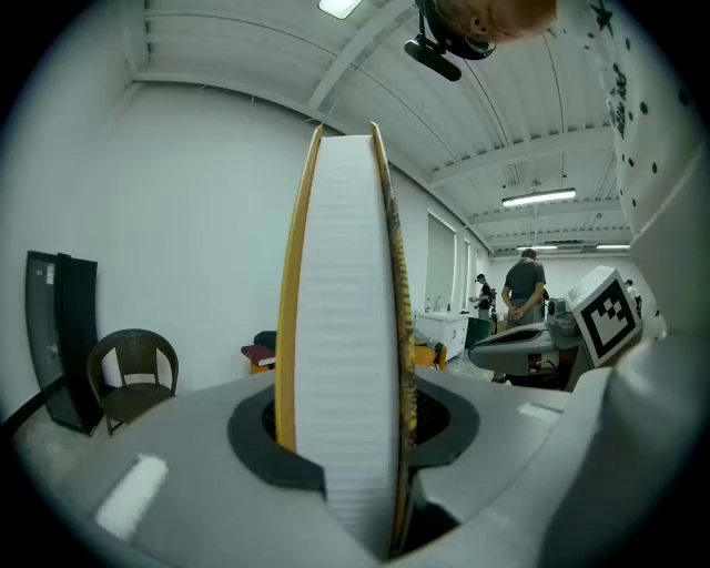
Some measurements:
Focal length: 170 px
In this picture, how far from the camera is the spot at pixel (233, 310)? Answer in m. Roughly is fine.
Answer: 1.0
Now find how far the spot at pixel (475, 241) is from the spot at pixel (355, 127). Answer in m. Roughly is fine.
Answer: 4.0
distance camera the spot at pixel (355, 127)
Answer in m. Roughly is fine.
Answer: 1.4
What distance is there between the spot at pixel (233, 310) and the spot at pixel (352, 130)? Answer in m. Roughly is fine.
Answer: 1.9
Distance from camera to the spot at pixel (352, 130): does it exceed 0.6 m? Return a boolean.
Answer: true
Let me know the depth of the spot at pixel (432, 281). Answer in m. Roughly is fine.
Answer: 2.5
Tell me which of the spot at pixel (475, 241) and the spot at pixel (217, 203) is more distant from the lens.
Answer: spot at pixel (475, 241)
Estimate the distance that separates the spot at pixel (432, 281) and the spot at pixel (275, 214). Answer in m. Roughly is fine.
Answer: 2.3
